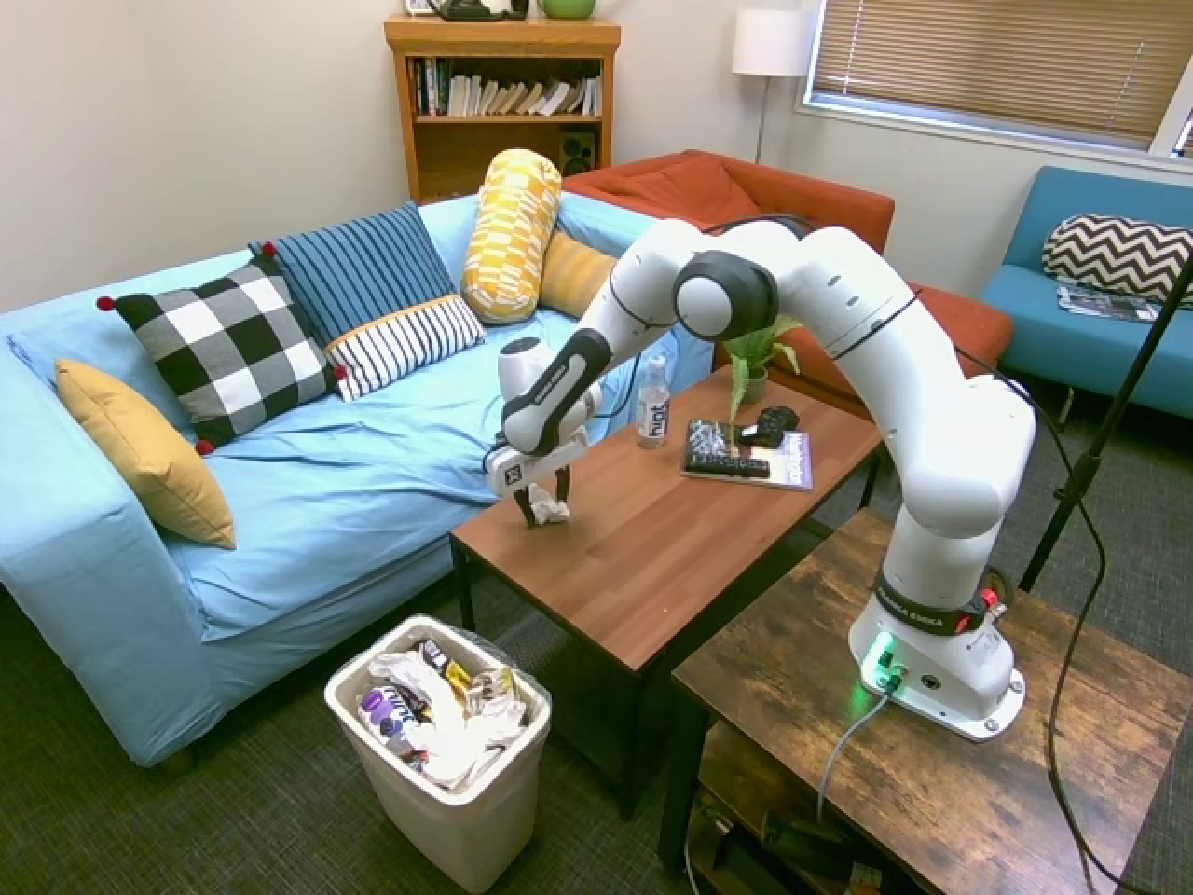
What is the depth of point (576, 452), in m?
1.329
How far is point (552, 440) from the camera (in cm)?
108.3
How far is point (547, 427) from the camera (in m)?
1.067
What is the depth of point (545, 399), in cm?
104.7
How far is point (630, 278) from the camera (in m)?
0.935
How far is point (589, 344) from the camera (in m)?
0.976
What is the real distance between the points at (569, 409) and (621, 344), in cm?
12.6
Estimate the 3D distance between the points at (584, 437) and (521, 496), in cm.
15.4
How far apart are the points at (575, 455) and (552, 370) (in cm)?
33.1
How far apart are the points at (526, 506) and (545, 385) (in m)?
0.342
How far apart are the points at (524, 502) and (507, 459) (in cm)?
10.7
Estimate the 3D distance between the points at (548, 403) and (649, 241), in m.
0.269
